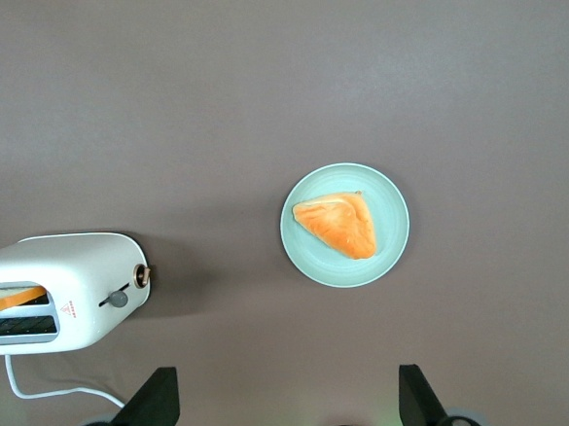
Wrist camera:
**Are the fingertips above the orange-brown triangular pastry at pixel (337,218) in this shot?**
No

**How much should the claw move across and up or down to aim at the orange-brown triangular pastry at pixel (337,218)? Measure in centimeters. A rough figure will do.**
Right by 4 centimetres / up by 3 centimetres

